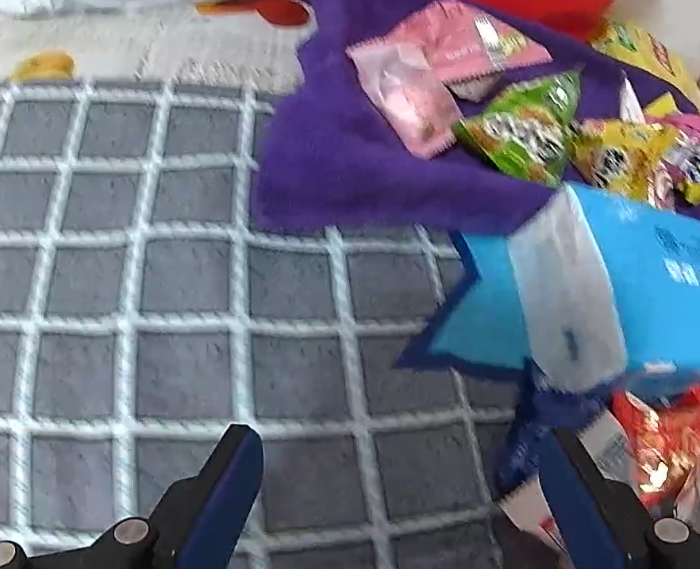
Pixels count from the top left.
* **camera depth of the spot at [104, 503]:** 0.135 m
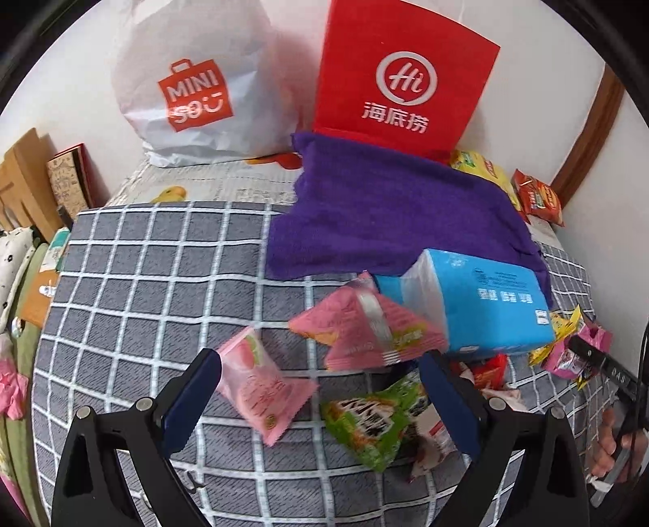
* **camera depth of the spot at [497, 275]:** 0.182 m
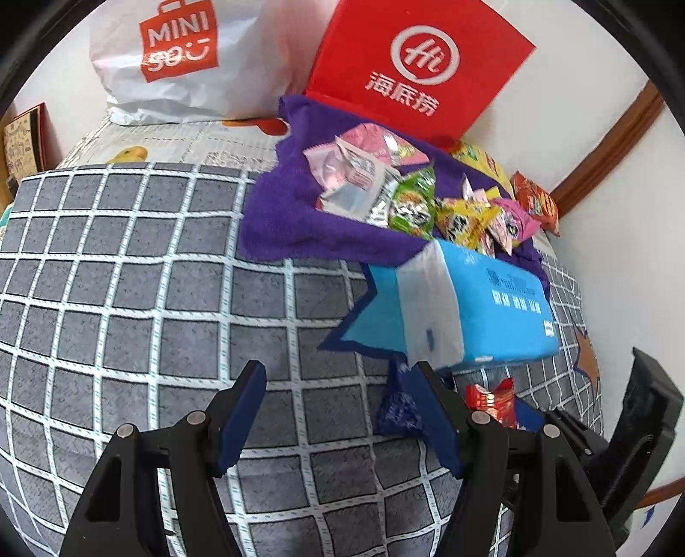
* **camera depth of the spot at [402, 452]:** 0.149 m
